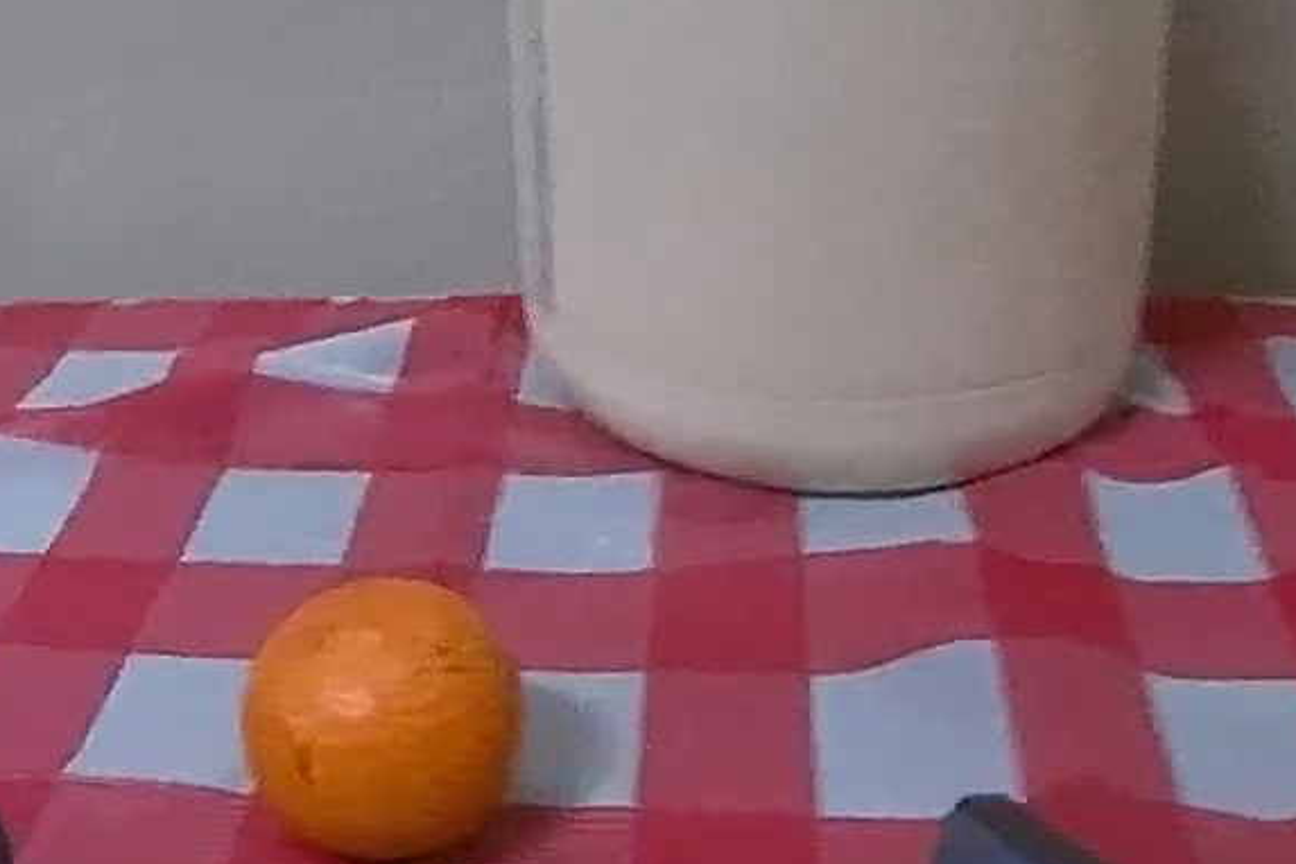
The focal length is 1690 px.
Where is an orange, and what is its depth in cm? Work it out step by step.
Location: (376, 697)
Endpoints: (382, 580), (382, 860)
Size in the image = 860 - 580 = 280 px
True size ≈ 3.7 cm
Distance from the camera = focal length × true size / size in the image = 1690 × 3.7 / 280 = 22.3 cm
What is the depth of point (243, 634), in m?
0.279
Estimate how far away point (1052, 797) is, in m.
0.223
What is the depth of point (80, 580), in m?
0.295
